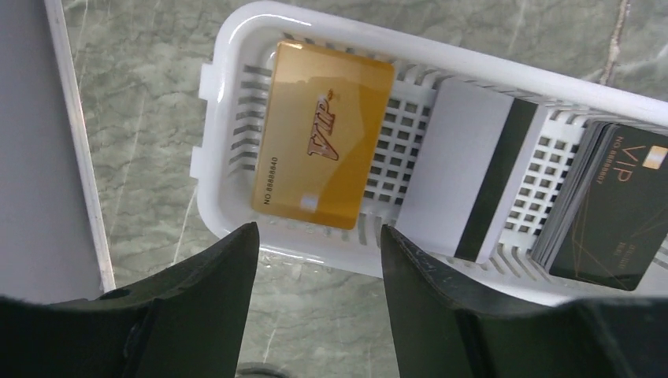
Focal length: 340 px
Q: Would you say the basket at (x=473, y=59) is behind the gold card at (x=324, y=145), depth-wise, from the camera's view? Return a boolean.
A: false
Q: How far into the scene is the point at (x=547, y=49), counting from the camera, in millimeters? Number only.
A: 175
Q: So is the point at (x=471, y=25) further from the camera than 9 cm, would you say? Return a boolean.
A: true
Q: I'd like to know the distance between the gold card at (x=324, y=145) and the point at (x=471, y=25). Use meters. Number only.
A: 0.096
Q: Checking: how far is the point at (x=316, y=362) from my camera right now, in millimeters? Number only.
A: 236
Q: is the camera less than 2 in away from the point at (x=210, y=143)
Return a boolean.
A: false
